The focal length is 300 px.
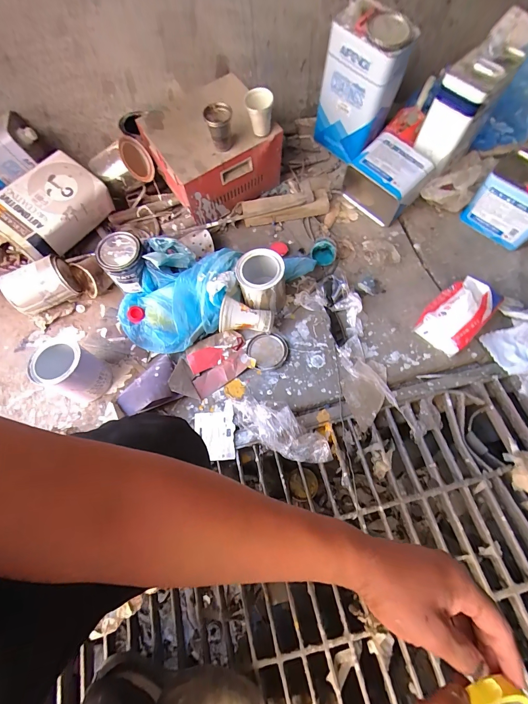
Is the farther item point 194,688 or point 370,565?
point 194,688

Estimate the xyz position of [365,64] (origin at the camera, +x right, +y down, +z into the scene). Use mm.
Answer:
(228, -646, 672)

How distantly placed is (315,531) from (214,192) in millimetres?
771

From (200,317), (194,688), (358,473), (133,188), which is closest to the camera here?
(194,688)

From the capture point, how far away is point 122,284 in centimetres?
74.3

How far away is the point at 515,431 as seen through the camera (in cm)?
63.0

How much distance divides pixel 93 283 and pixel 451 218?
3.300ft

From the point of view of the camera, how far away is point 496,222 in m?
0.77

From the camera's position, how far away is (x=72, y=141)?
2.990 feet

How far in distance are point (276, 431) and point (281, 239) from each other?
53.2 cm

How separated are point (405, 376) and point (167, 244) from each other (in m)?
0.64

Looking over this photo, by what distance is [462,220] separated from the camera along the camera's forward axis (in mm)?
842

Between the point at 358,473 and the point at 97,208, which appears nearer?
the point at 97,208

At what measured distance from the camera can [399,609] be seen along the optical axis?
0.25 meters

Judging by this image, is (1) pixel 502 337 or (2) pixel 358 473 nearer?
(1) pixel 502 337

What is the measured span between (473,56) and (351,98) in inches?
10.29

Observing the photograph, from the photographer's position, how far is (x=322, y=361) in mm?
705

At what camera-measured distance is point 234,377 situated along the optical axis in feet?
2.33

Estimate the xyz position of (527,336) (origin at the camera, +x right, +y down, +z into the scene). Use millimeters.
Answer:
(589, -34, 671)

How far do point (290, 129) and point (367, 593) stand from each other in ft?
3.82

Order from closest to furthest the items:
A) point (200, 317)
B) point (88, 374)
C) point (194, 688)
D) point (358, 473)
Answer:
point (194, 688)
point (88, 374)
point (200, 317)
point (358, 473)

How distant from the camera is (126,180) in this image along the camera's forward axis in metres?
0.80

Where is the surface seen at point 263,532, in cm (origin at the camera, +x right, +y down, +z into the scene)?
(0.0, 15.3, 25.4)
